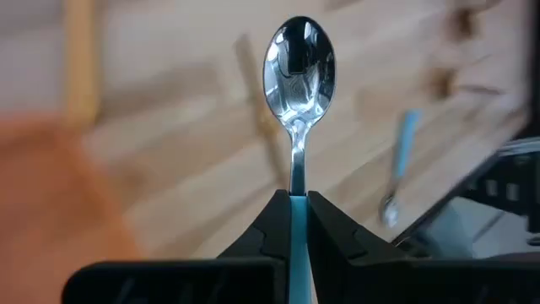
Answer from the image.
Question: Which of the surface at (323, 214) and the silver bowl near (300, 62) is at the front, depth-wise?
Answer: the surface at (323, 214)

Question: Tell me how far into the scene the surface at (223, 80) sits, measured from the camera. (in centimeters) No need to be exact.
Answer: approx. 24cm

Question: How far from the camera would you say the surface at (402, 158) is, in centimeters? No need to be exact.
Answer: approx. 38cm

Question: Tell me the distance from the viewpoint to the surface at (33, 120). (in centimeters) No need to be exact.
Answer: approx. 18cm

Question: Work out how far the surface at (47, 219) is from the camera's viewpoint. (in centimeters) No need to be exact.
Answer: approx. 19cm

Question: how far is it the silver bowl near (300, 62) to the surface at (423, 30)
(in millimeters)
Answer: approx. 334mm

